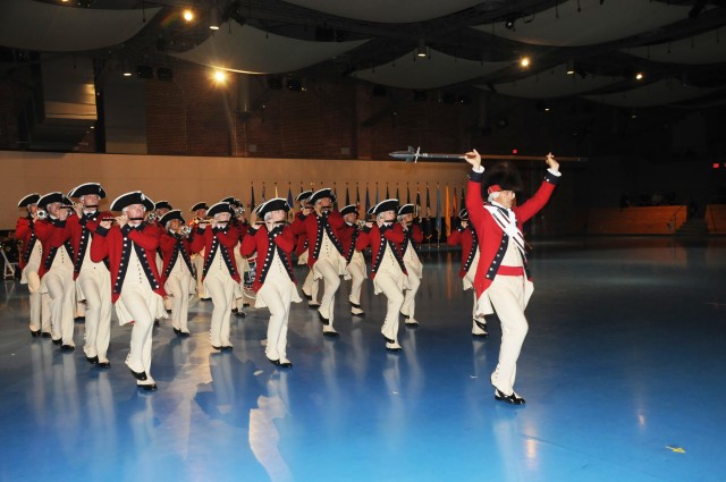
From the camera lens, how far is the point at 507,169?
19.5 ft

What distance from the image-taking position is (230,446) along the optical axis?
15.8 feet

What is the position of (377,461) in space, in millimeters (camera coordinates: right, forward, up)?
(98, 4477, -1526)

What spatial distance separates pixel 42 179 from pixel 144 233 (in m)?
13.5

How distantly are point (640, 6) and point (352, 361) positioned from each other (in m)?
11.7

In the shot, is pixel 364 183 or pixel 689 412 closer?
pixel 689 412

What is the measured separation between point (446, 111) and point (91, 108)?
16066 millimetres

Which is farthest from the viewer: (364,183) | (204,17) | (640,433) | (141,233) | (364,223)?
(364,183)

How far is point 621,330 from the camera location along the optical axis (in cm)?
866

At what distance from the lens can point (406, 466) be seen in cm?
438

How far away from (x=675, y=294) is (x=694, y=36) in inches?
408

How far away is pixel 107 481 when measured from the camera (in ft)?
13.9

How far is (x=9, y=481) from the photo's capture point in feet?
14.0

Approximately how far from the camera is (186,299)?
927cm

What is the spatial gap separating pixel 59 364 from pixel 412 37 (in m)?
13.2

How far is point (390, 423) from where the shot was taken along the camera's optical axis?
17.1 ft

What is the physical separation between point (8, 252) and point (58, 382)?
1264cm

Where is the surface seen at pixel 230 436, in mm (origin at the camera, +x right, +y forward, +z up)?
(-1027, 5016, -1516)

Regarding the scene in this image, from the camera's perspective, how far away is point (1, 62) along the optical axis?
17547 mm

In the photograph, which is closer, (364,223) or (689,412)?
(689,412)

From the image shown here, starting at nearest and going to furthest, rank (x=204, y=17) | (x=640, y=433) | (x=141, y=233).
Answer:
1. (x=640, y=433)
2. (x=141, y=233)
3. (x=204, y=17)

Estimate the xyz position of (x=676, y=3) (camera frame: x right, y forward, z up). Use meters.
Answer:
(7.30, 15.02, 5.51)

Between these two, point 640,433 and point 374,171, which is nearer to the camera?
point 640,433
